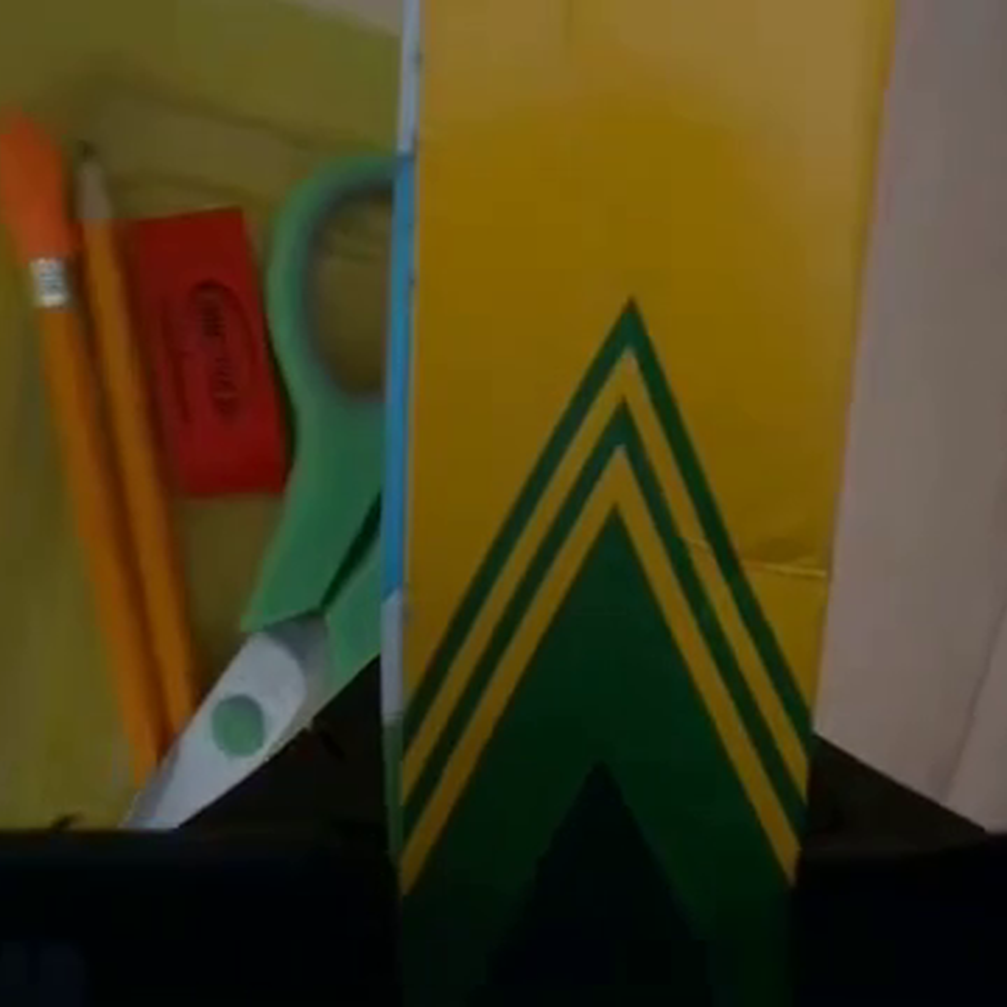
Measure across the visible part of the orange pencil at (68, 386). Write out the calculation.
Physical size ~ 11.7 cm
Edges: (19, 116), (139, 776)
Size in pixels = sqrt((139 - 19)**2 + (776 - 116)**2) = 671 px
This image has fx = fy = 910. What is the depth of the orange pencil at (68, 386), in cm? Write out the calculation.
Distance from the camera = focal length * physical size / size in pixels = 910 * 11.7 / 671 = 15.9 cm
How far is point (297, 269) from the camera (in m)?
0.161
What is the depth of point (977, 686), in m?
0.209
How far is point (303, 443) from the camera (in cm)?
16.4
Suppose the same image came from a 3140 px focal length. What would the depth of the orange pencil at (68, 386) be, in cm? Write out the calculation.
Distance from the camera = focal length * physical size / size in pixels = 3140 * 11.7 / 671 = 54.8 cm
